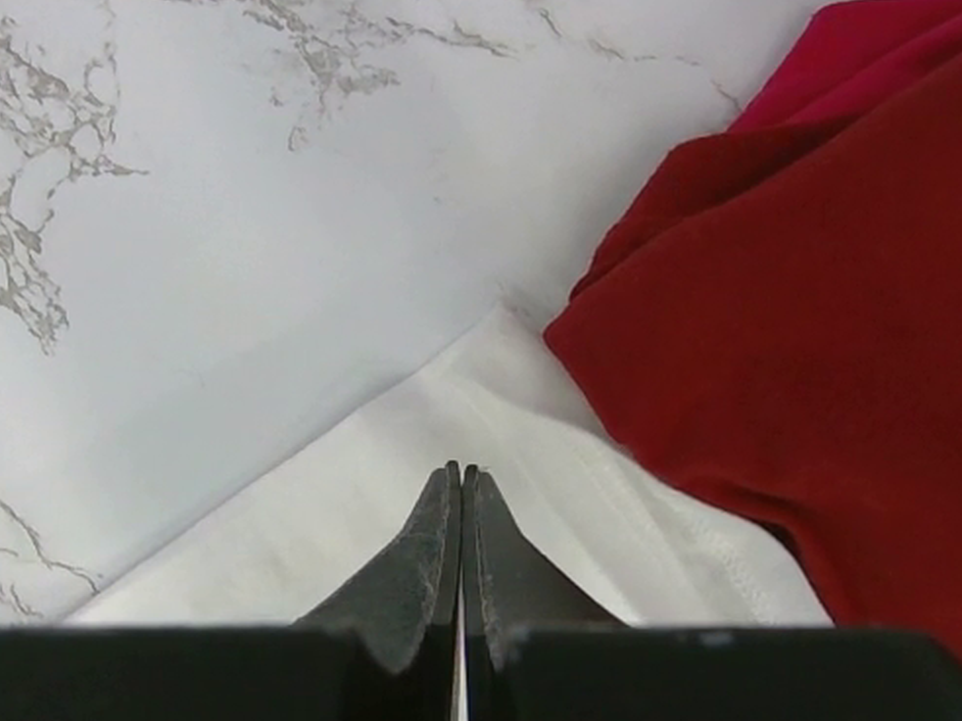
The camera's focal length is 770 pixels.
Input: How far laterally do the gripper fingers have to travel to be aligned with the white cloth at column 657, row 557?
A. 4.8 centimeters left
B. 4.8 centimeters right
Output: B
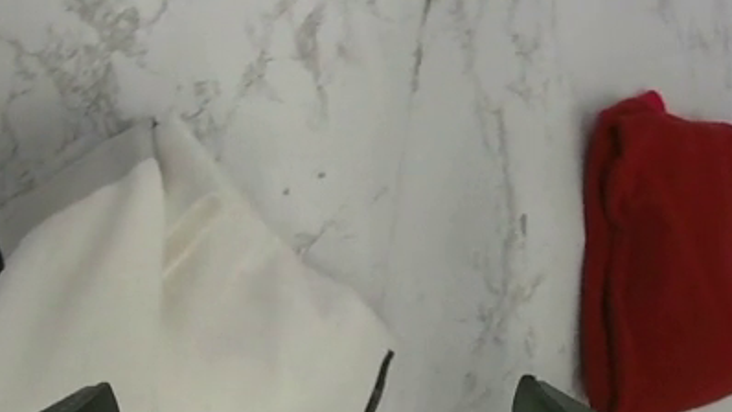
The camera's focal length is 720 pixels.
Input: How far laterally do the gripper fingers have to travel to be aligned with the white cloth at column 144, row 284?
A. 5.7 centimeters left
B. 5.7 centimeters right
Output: A
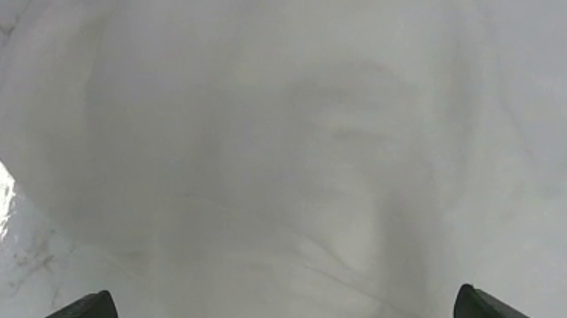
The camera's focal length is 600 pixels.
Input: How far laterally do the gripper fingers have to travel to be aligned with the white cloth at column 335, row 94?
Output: 2.0 centimeters right.
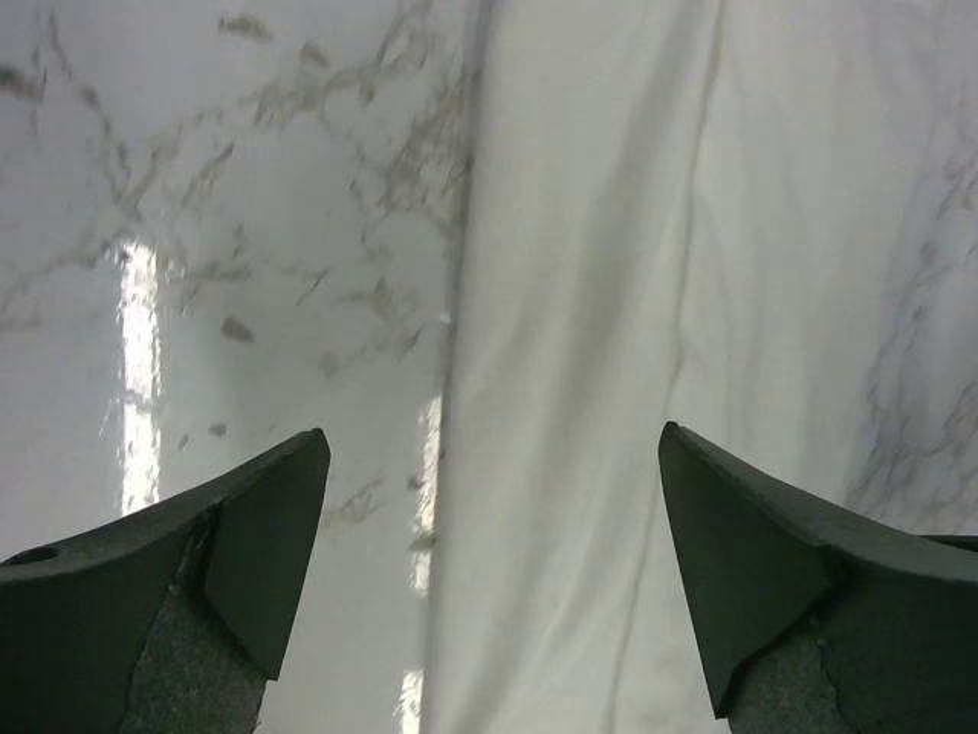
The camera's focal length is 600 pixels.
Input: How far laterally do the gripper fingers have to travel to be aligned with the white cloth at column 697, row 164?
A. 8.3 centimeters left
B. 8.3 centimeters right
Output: B
